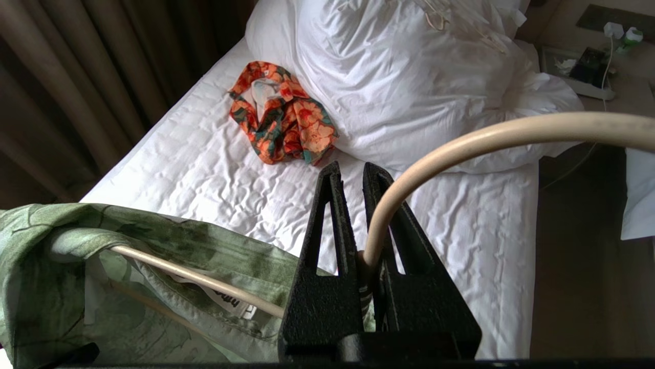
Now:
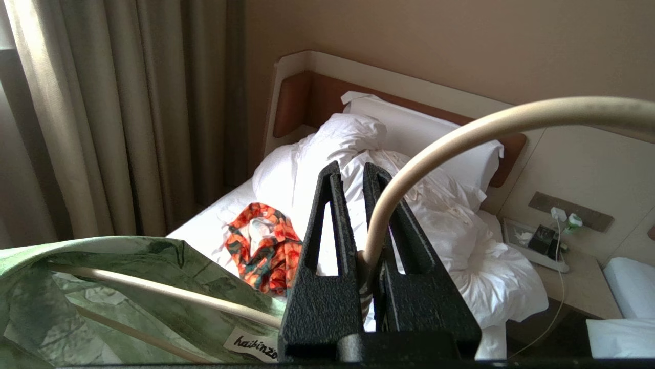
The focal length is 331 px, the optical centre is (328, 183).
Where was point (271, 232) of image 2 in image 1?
[276, 92]
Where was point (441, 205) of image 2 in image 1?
[472, 34]
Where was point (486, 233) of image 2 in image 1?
[525, 63]
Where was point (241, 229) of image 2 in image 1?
[244, 94]
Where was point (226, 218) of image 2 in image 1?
[225, 84]
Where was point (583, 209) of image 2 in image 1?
[647, 19]
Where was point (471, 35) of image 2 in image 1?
out of view
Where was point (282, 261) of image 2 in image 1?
[294, 122]
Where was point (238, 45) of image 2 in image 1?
out of view
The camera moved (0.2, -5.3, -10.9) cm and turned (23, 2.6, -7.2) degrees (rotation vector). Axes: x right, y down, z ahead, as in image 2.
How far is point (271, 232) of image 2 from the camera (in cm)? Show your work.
Match in image 1: (276, 92)
Lens distortion: small
Without the rotation = (276, 92) rotated by (-23, -2.6, 7.2) degrees = (265, 220)
Shift in y = 220 - 232 = -12 px
Pixels from centre = 220 - 183 = 37 px
Depth = (focal length * move down - pixels from centre * move ahead) / shift = (331 * (-5.3) - 37 * (-10.9)) / (-12) = (-1754.3 - (-403.3)) / (-12) = -1351 / (-12) = 112.6 cm
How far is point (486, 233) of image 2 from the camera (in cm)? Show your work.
Match in image 1: (525, 63)
Lens distortion: small
Without the rotation = (525, 63) rotated by (-23, -2.6, 7.2) degrees = (501, 224)
Shift in x = 501 - 486 = 15 px
Pixels from centre = 501 - 328 = 173 px
Depth = (focal length * move right - pixels from centre * move ahead) / shift = (331 * 0.2 - 173 * (-10.9)) / 15 = (66.2 - (-1885.7)) / 15 = 1951.9 / 15 = 130.1 cm
